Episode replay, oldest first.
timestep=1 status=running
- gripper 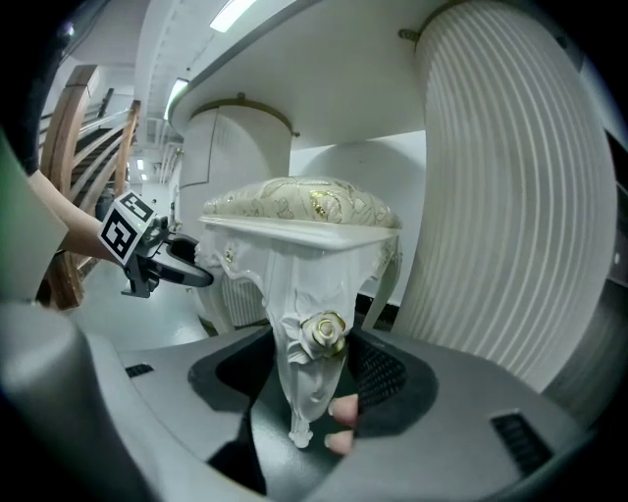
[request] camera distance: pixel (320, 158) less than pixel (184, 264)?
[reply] no
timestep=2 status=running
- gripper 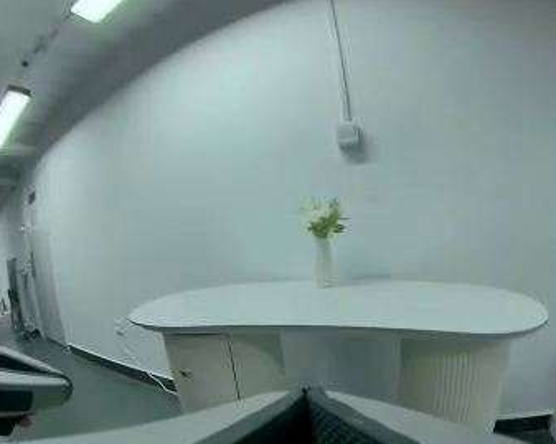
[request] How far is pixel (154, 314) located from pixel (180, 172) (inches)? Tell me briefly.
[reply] Taking depth into account, pixel (154, 314) and pixel (180, 172) are 32.5 in apart.
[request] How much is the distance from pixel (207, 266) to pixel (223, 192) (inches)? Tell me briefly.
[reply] Going straight from pixel (207, 266) to pixel (223, 192) covers 14.3 in.
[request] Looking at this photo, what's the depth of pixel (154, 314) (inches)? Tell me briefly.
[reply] From the viewpoint of this photo, pixel (154, 314) is 25.4 in away.
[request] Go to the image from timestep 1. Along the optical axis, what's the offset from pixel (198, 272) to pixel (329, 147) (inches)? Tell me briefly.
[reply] How much farther pixel (329, 147) is than pixel (198, 272) from the camera: 15.5 in.
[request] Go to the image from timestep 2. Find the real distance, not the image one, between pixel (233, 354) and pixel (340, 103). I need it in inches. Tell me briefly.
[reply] The vector from pixel (233, 354) to pixel (340, 103) has a length of 37.4 in.
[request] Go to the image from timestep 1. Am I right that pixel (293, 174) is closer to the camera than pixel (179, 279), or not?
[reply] no
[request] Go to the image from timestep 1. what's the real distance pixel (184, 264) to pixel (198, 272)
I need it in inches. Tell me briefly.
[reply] The 3D distance between pixel (184, 264) and pixel (198, 272) comes to 0.9 in.
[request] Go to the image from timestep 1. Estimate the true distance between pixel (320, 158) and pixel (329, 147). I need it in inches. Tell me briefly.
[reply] The distance from pixel (320, 158) to pixel (329, 147) is 2.5 in.
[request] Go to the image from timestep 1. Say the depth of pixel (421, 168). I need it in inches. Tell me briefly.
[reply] The camera sees pixel (421, 168) at a depth of 15.7 in.
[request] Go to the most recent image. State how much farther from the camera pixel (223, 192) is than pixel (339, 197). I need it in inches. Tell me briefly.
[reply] From the viewpoint, pixel (223, 192) is farther than pixel (339, 197) by approximately 9.0 in.
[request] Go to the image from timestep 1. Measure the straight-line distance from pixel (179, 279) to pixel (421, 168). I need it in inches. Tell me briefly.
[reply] Straight-line distance, pixel (179, 279) to pixel (421, 168): 26.9 in.
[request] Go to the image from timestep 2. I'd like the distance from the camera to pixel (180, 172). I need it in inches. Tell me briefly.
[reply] Looking through the camera, pixel (180, 172) is about 50.3 in away.
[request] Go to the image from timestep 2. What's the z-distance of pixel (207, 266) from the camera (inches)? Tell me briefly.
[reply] The camera sees pixel (207, 266) at a depth of 47.0 in.
